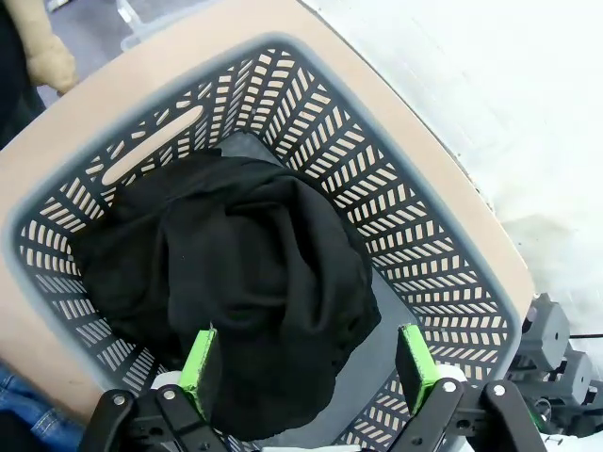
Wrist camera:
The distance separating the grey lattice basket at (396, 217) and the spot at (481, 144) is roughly 140 cm.
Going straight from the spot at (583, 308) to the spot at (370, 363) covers 195 cm.
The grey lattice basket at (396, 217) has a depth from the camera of 26 cm.
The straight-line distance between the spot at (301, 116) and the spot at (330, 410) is 26 cm.
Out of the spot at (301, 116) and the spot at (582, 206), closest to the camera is the spot at (301, 116).
